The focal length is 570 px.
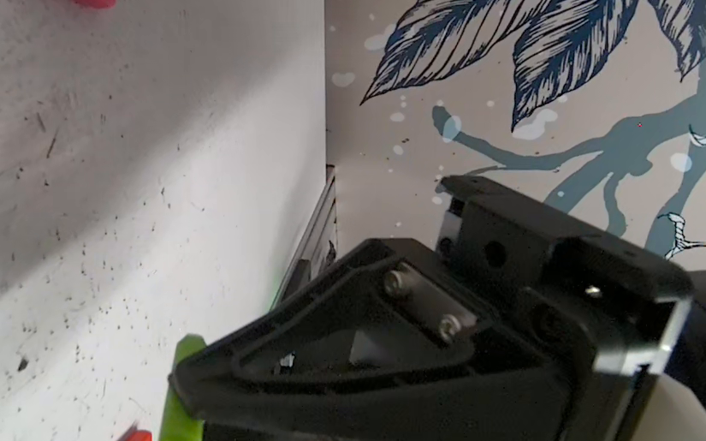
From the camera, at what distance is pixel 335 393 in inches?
5.20

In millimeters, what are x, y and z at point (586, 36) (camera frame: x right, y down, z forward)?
(219, -174, 659)

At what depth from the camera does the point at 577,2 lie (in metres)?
0.649

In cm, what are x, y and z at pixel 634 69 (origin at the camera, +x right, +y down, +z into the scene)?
(26.2, -14.2, 66.7)

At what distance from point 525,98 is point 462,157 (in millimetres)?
88

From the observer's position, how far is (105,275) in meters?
0.204

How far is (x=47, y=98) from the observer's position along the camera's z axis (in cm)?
16.0

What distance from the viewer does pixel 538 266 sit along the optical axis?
15.5cm

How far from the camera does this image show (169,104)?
0.249 metres

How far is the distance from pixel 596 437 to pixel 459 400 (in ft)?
0.116

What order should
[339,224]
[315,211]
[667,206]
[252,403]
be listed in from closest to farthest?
[252,403]
[315,211]
[667,206]
[339,224]

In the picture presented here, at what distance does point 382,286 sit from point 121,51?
0.126 meters

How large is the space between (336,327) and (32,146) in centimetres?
10.2

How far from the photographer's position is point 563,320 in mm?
145

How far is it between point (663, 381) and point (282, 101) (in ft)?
1.176

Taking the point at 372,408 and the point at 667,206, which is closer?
the point at 372,408

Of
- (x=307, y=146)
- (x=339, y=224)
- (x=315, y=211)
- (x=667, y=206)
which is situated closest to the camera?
(x=307, y=146)

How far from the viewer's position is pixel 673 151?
69.5cm

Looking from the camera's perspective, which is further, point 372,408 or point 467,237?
point 467,237

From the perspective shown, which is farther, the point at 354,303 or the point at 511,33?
the point at 511,33

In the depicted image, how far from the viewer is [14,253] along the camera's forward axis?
150 millimetres

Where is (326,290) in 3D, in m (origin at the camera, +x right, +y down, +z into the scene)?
(-0.009, 0.018, 0.162)

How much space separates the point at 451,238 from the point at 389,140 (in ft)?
1.844
